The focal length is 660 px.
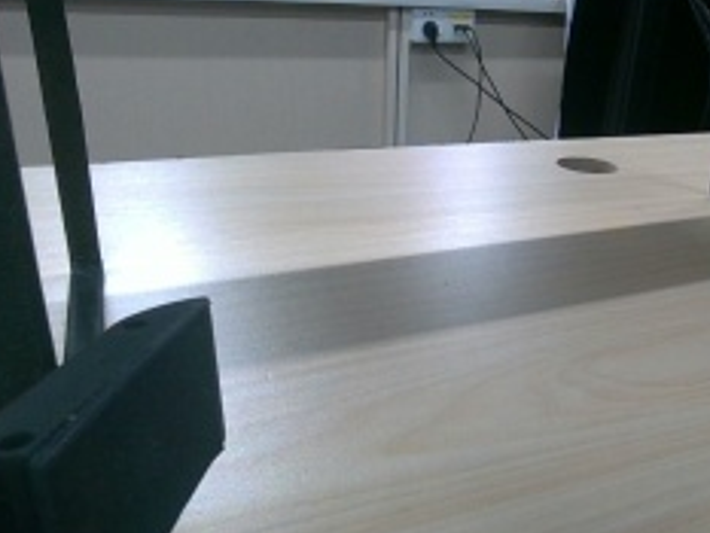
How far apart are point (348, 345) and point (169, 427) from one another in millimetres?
197

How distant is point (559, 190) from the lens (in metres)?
0.501

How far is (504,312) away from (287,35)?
1.140 m

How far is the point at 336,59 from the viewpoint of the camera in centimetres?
137.4

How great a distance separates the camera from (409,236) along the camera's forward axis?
402mm

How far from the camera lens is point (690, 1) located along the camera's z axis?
3.809 ft

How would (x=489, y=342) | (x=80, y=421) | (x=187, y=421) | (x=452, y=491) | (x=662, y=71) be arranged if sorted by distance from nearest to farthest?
(x=80, y=421) → (x=187, y=421) → (x=452, y=491) → (x=489, y=342) → (x=662, y=71)

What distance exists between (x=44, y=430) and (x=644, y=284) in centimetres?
33.1

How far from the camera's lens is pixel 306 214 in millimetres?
440

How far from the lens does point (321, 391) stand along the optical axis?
25.1cm

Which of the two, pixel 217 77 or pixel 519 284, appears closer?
pixel 519 284

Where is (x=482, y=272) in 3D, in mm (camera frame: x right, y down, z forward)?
(70, 3, 354)

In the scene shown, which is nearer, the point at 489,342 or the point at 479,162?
the point at 489,342

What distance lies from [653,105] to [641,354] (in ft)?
3.716

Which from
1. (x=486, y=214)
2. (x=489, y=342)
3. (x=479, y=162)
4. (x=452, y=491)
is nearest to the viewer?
(x=452, y=491)

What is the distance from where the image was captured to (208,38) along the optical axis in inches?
50.72

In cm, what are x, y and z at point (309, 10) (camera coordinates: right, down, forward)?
(-8.4, -49.9, 132.3)

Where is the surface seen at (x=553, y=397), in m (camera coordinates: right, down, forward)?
(0.075, 0.050, 0.243)

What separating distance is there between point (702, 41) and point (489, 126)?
19.67 inches

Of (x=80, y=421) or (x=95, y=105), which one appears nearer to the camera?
(x=80, y=421)

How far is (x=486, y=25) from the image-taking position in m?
1.445

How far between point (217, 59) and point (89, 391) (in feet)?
4.315

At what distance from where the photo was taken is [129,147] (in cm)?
131.7
